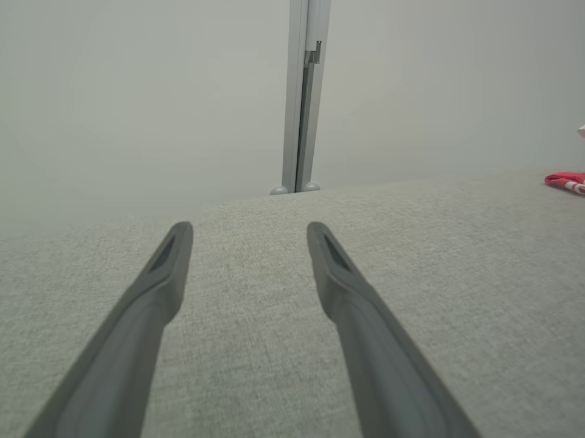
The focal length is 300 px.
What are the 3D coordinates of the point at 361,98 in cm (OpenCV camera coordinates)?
(13.0, -22.8, 57.2)

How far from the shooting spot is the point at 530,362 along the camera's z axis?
0.14 metres

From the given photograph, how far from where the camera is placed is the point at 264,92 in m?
0.51

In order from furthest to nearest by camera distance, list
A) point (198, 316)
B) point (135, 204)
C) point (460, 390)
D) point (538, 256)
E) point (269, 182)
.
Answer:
1. point (269, 182)
2. point (135, 204)
3. point (538, 256)
4. point (198, 316)
5. point (460, 390)

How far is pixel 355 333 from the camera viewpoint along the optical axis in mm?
69

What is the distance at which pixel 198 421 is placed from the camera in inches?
4.11

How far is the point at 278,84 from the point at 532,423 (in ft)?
1.67

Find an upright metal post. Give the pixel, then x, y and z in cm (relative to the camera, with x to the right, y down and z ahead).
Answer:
(302, 97), at (1.9, -22.4, 55.0)

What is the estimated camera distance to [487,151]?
747mm

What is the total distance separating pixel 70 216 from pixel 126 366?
0.56m

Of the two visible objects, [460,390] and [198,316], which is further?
[198,316]

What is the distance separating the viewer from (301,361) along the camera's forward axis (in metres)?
0.13

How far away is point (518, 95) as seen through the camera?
2.273ft

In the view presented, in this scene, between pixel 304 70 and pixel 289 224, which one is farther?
pixel 304 70

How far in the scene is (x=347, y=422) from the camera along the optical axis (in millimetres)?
110

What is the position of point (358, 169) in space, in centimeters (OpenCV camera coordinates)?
(14.0, -10.5, 65.1)

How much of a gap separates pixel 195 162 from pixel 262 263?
39.2 cm

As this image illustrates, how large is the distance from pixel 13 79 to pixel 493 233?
1.983 feet
